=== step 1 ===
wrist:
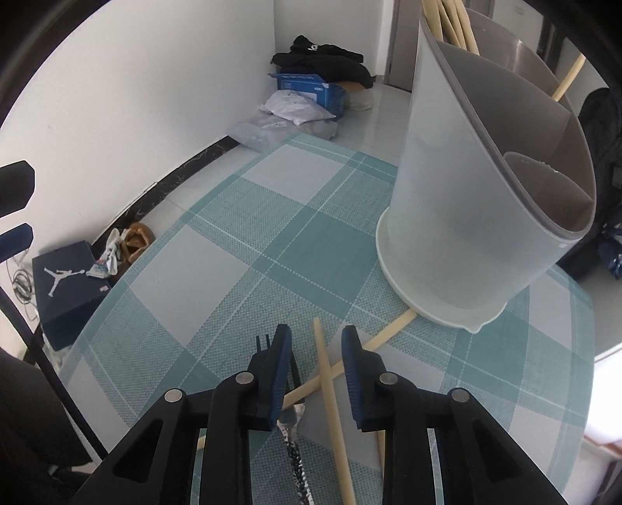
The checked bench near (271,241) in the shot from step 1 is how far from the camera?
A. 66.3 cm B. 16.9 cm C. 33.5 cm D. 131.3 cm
B.

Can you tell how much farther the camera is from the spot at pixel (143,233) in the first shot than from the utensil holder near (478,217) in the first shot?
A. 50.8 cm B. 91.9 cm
A.

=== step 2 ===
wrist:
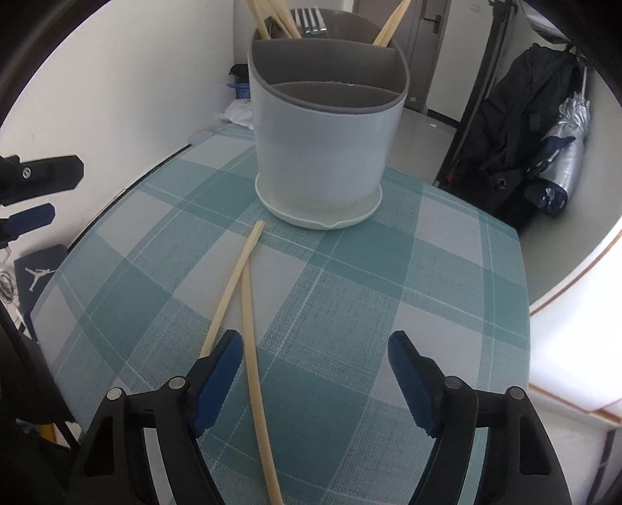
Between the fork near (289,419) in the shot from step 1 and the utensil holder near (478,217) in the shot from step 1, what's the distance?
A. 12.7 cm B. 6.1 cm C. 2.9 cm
A.

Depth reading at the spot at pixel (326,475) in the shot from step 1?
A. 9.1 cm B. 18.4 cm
A.

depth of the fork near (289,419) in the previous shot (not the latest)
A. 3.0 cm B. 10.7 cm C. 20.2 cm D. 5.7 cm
B.

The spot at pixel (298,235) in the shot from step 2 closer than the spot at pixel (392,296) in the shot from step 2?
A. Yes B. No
B.

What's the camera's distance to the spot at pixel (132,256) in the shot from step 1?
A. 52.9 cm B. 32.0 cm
A.

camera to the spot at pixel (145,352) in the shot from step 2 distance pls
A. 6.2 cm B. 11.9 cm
B.

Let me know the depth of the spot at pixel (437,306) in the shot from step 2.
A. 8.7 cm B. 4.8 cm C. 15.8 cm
C.

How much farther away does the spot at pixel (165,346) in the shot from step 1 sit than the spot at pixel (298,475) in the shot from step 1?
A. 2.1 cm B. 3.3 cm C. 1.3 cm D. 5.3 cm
B.

